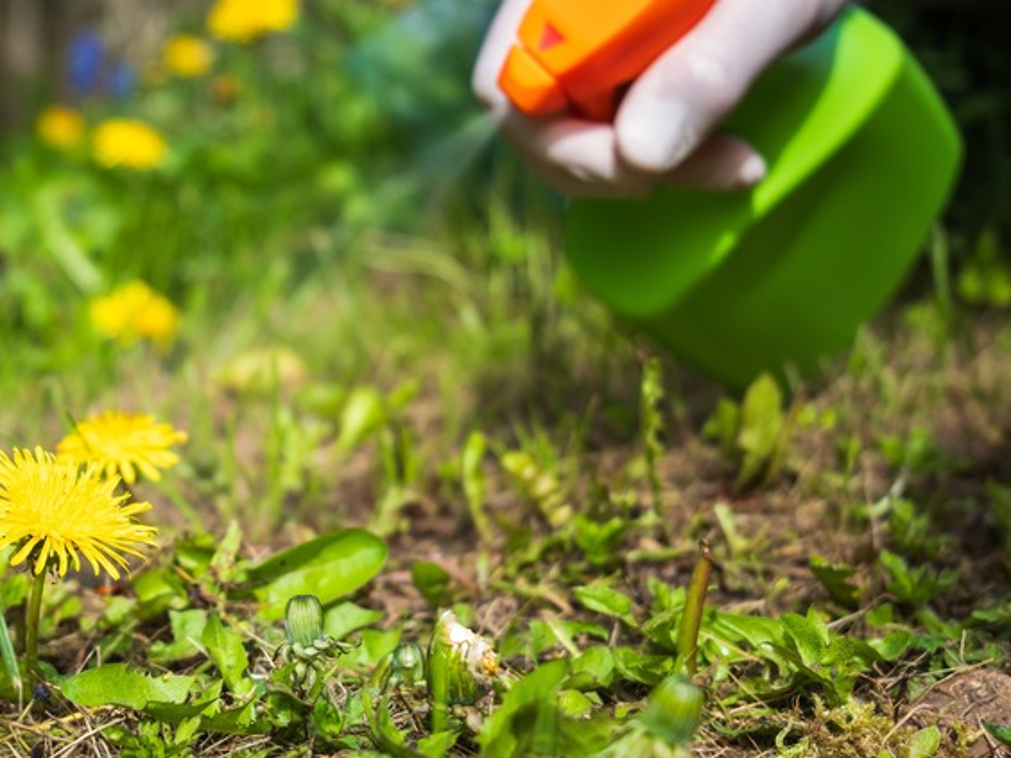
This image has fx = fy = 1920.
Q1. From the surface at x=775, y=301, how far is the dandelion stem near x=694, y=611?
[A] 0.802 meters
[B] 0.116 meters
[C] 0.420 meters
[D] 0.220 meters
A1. B

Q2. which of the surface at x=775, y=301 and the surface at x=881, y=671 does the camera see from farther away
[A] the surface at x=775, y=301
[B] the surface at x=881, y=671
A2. A

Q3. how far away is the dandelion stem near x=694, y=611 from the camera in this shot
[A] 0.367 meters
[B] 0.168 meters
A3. A

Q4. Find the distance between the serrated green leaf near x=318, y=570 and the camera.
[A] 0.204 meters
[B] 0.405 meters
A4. B

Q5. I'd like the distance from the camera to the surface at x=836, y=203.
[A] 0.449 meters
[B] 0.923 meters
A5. A

